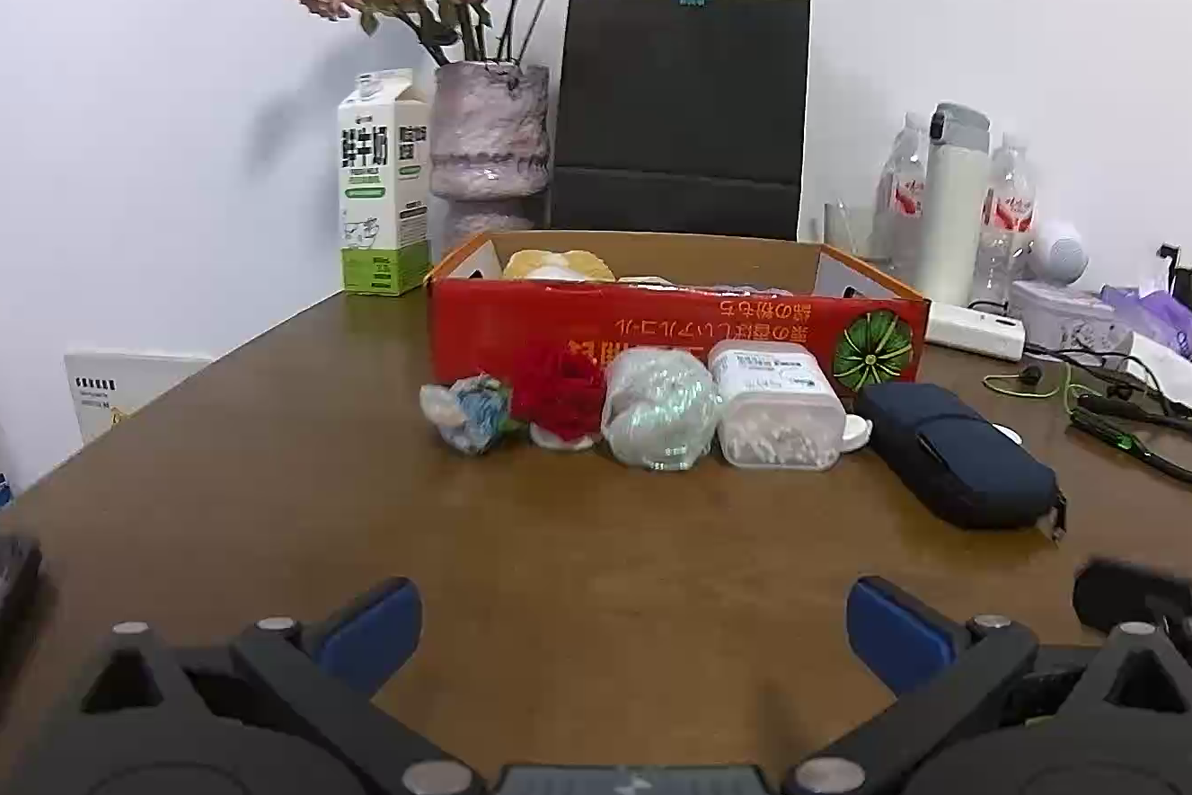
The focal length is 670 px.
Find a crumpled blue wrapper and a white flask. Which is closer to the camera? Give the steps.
Crumpled blue wrapper: pixel (472, 412), depth ~ 33.2 cm
White flask: pixel (949, 201), depth ~ 59.5 cm
Depths: 33.2 < 59.5
Closer: crumpled blue wrapper
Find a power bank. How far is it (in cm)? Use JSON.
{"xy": [975, 337], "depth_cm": 56.0}
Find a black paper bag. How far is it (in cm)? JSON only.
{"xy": [684, 113], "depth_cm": 62.5}
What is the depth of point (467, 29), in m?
0.58
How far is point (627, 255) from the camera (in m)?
0.62
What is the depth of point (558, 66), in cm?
70.0
